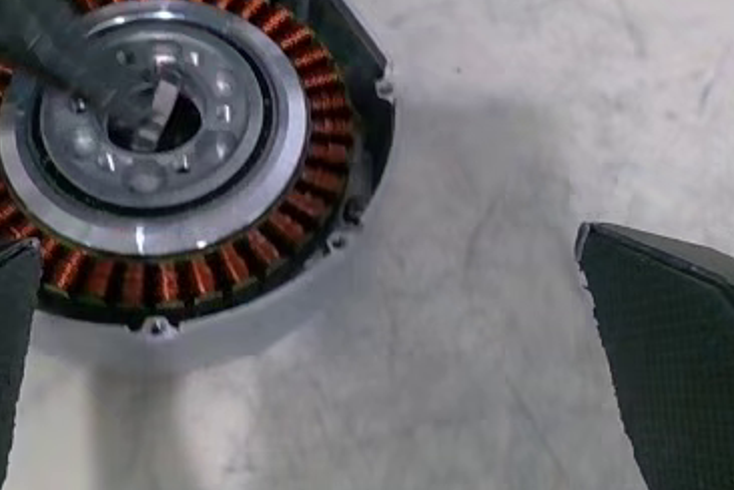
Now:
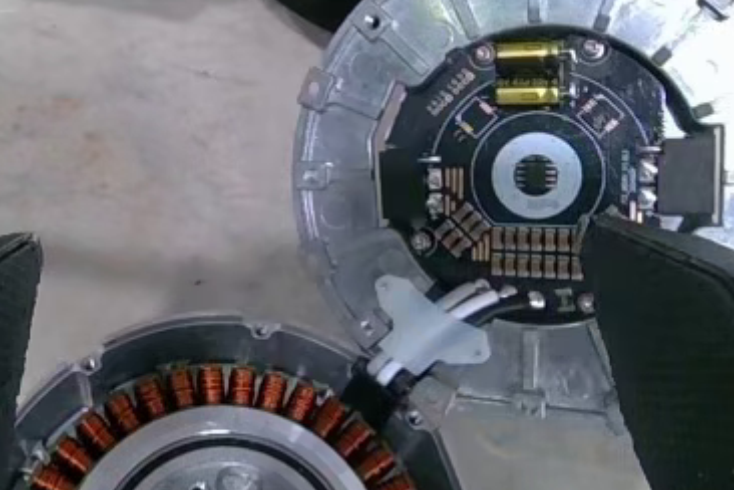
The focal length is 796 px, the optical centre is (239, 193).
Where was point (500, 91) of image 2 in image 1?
out of view
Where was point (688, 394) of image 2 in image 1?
on the gripper
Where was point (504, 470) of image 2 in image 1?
[402, 43]
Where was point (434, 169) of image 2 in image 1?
out of view
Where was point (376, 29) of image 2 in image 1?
out of view
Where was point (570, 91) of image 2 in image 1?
out of view
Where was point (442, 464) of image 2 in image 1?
out of view
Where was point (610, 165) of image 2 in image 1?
out of view
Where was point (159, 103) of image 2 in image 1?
out of view
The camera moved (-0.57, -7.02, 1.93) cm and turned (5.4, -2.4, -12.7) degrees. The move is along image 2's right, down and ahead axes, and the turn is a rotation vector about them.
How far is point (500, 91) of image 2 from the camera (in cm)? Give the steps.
Same point in image 1: out of view, so can't triangulate
Estimated depth ≈ 14.6 cm
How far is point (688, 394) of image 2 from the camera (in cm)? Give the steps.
Same point in image 1: it moves with the camera, so can't triangulate
Estimated depth ≈ 7.9 cm
